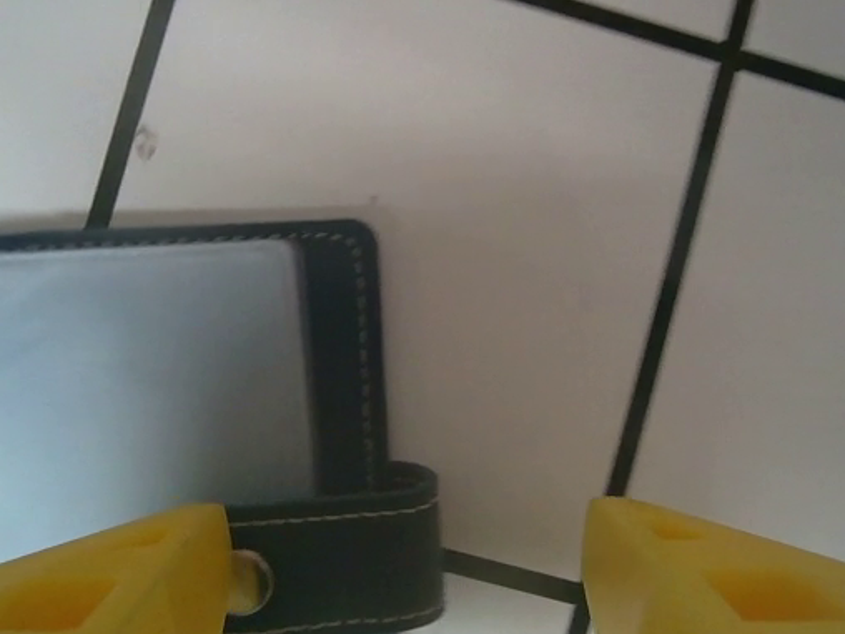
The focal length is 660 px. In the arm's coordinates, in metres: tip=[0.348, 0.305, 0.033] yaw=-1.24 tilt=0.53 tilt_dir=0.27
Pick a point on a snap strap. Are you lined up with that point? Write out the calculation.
Snap strap: pixel (343, 561)
Where the gripper would land: (404, 521)
Gap right in the image ≈ -0.010 m
Gap up in the image ≈ -0.006 m
Image right, in the arm's axes = (cos(yaw), sin(yaw)) = (cos(-1.24), sin(-1.24)) = (0.325, -0.946)
Image up, in the arm's axes = (-sin(yaw), cos(yaw)) = (0.946, 0.325)
Move = gap right × image right + gap up × image up = -0.010 × (0.325, -0.946) + (-0.006) × (0.946, 0.325) = (-0.009, 0.008) m
Goal = tip + move = (0.348, 0.305) + (-0.009, 0.008) = (0.339, 0.313) m
Distance to move = √((-0.009)² + 0.008²) = 0.012 m
Lined up (within 0.02 m)? 0.012 < 0.02, so yes
